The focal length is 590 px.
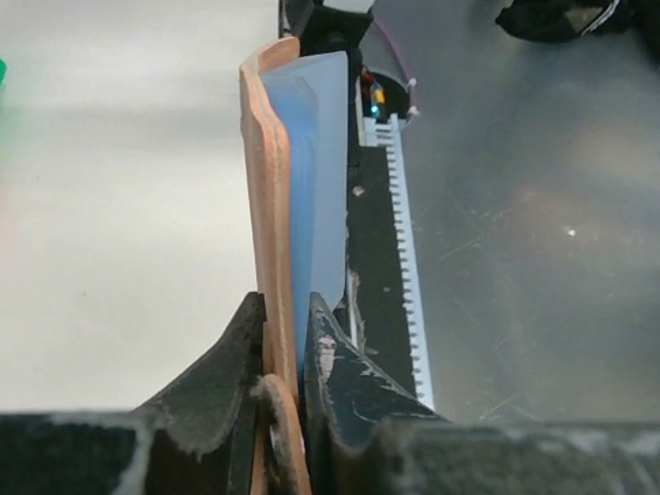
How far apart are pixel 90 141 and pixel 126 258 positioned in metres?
0.14

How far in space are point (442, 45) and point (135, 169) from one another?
0.41 meters

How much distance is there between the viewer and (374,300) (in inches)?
21.53

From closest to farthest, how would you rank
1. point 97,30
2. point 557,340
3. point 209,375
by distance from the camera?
point 209,375 → point 557,340 → point 97,30

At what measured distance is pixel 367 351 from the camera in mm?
520

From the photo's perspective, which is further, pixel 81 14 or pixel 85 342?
pixel 81 14

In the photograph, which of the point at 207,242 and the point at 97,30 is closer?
the point at 207,242

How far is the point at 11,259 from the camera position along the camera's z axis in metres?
0.51

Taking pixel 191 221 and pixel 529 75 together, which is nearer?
pixel 191 221

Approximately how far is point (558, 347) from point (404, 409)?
51.9cm

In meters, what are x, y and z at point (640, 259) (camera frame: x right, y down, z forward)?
(0.316, 0.012, 0.622)

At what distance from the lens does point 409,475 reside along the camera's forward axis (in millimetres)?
34

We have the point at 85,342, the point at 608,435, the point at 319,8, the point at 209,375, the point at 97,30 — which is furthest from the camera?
the point at 97,30

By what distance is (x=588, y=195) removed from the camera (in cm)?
65.4

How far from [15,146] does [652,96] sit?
0.74 m

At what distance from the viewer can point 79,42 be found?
0.65m

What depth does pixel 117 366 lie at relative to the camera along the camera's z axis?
48.0 centimetres

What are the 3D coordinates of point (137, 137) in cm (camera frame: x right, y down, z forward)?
(-20.1, -11.5, 59.7)

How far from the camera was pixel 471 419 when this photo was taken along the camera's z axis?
508mm

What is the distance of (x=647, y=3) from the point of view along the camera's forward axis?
2.537ft

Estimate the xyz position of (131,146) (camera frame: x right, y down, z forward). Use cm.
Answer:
(-20.4, -10.3, 58.9)

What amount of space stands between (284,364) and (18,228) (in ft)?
1.67

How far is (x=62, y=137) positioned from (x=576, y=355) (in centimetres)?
54.1
